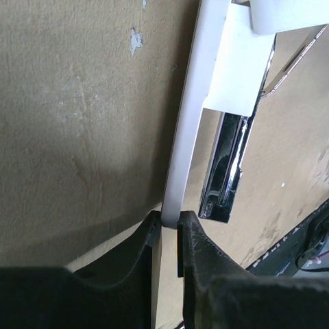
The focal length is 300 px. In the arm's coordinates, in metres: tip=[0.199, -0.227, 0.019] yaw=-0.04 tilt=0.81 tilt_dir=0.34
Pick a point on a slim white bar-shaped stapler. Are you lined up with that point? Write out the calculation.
Slim white bar-shaped stapler: pixel (190, 116)
Where the gripper would land if lowered straight down: (158, 205)
Gap right in the image ≈ 0.000 m
Gap up in the image ≈ 0.056 m
Image right, in the arm's axes = (cos(yaw), sin(yaw)) = (cos(-0.04), sin(-0.04)) = (0.999, -0.040)
Image up, in the arm's axes = (-sin(yaw), cos(yaw)) = (0.040, 0.999)
Move = gap right · image right + gap up · image up = 0.000 · (0.999, -0.040) + 0.056 · (0.040, 0.999) = (0.002, 0.056) m
Goal = tip + move = (0.199, -0.227) + (0.002, 0.056) = (0.201, -0.171) m
Distance to move = √(0.002² + 0.056²) = 0.056 m
Lined up (within 0.02 m)? 0.056 ≥ 0.02, so no
